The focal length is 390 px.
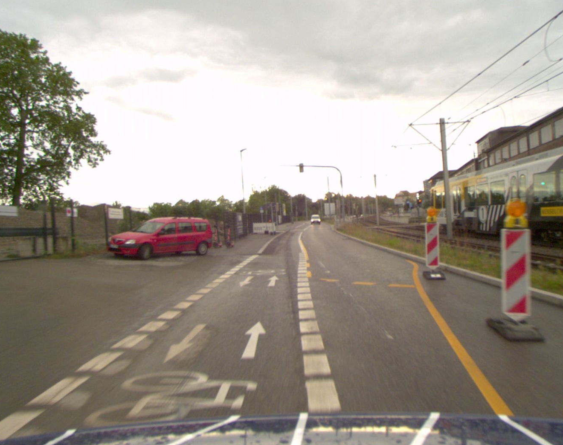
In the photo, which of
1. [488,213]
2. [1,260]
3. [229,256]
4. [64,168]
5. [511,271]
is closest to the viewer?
[511,271]

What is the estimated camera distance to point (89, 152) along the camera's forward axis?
41.8 m

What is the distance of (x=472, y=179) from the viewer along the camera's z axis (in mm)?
21232

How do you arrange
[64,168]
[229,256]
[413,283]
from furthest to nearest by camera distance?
[64,168] > [229,256] > [413,283]

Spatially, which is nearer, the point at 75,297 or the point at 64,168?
the point at 75,297

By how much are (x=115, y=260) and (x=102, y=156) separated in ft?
107

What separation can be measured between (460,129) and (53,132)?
39.5 metres

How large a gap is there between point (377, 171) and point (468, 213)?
111 feet

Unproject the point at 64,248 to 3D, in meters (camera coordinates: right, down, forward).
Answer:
(-7.99, 0.95, 14.99)

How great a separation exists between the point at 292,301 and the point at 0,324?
4.91 metres

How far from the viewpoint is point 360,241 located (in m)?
20.5

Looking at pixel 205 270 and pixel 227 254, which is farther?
pixel 227 254

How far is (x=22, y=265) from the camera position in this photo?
1242 cm

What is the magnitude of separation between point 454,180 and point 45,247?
22.0m

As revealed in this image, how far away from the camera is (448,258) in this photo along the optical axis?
36.5 feet

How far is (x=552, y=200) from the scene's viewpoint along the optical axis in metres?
14.0

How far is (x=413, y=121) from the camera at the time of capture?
23837mm

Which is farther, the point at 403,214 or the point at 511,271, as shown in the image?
the point at 403,214

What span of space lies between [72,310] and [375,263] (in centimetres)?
805

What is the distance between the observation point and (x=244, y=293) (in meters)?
8.75

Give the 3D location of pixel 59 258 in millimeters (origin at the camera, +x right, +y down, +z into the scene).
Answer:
(-7599, 1232, 13946)

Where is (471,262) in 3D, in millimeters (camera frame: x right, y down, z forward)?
(5006, 1042, 9882)

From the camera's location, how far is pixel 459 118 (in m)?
23.6
